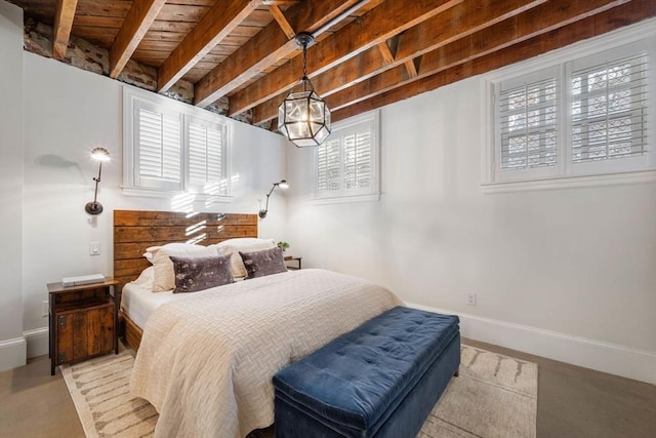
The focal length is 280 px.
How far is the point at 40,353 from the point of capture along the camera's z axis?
2572mm

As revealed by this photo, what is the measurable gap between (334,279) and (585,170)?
240 centimetres

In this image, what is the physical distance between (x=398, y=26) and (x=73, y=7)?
2366 mm

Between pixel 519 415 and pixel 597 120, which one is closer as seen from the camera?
pixel 519 415

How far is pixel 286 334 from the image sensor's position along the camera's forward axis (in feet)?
5.50

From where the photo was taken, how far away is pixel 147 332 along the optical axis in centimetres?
195

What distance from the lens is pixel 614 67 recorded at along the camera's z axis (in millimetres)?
2365

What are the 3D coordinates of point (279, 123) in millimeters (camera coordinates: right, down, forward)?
(-365, -715, 2131)

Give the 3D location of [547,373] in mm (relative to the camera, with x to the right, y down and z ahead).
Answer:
(1803, 1270, 2330)

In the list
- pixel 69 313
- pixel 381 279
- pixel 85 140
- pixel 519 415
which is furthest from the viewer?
pixel 381 279

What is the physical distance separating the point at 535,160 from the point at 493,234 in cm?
79

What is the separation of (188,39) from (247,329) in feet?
8.91

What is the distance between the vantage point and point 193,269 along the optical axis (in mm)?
2559

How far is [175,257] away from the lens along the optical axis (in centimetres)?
260

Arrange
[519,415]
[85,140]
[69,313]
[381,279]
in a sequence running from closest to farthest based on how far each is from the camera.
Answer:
[519,415]
[69,313]
[85,140]
[381,279]

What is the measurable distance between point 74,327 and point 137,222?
1153 millimetres

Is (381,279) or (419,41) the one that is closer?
(419,41)

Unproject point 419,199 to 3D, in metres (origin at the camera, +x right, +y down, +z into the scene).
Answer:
(1.11, -0.23, 3.42)

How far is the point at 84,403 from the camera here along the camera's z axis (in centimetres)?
192

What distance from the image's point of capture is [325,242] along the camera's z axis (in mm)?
4383

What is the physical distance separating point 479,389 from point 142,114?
13.7 feet

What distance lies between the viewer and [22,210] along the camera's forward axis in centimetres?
246

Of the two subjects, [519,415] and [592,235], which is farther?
[592,235]
